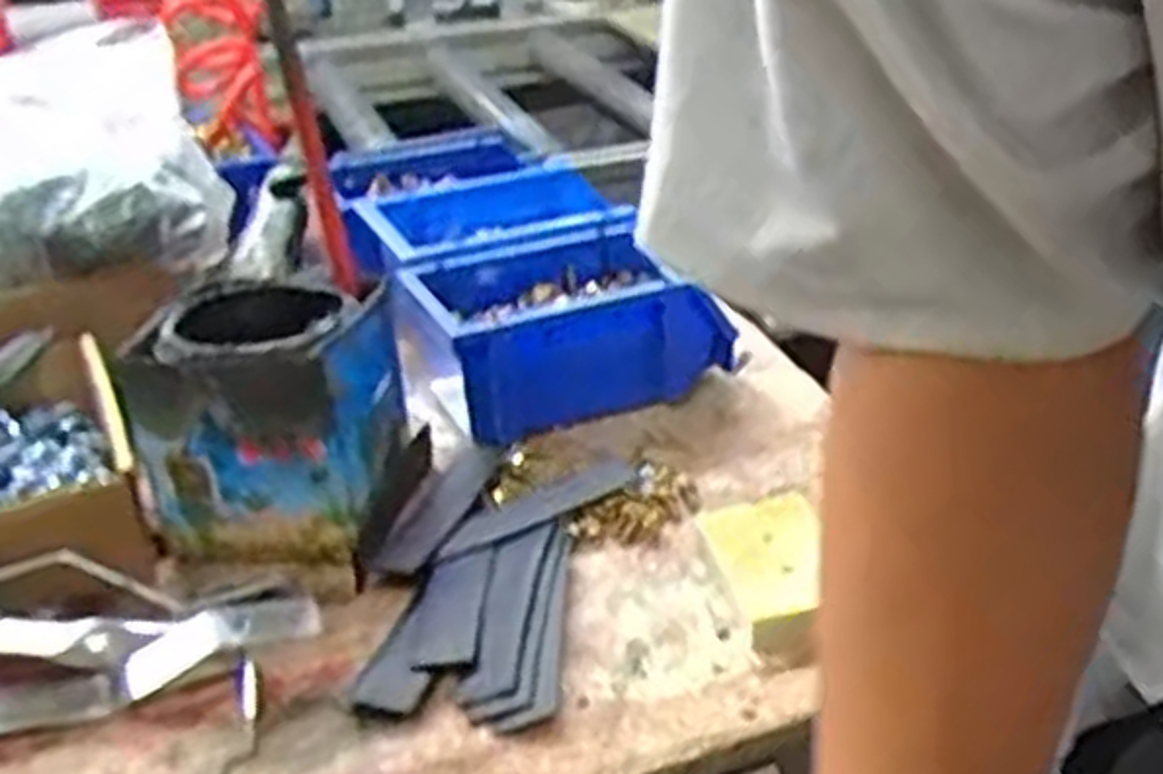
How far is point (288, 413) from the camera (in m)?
0.54
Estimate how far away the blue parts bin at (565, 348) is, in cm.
69.8
